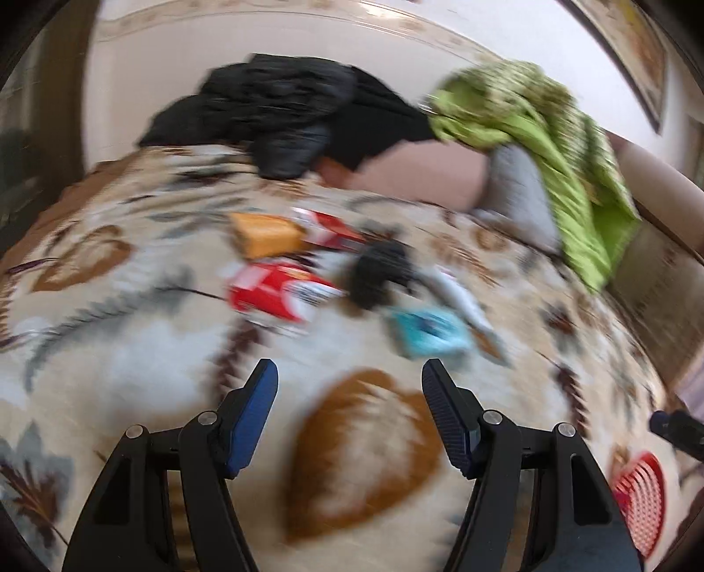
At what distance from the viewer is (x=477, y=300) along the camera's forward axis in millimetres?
349

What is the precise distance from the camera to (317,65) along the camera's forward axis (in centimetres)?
47.5

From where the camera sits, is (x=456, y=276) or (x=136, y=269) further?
(x=456, y=276)

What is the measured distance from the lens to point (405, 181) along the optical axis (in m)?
0.629

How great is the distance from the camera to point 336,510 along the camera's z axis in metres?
0.129

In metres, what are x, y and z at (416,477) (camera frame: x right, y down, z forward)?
(0.046, 0.131, 0.156)

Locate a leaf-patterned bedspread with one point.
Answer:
(132, 352)

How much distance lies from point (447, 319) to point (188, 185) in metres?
0.465

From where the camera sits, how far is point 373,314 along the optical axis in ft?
0.936

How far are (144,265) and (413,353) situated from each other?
306mm

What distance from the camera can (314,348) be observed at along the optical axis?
0.764ft

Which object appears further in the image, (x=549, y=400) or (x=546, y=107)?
(x=546, y=107)

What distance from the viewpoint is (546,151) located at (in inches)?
21.34

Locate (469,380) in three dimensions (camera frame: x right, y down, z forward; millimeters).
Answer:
(118, 86, 240)

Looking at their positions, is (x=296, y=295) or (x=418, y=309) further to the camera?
(x=418, y=309)

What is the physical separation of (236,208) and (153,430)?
34.0cm

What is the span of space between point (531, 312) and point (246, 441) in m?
0.430

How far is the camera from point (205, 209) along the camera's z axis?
36.3 centimetres
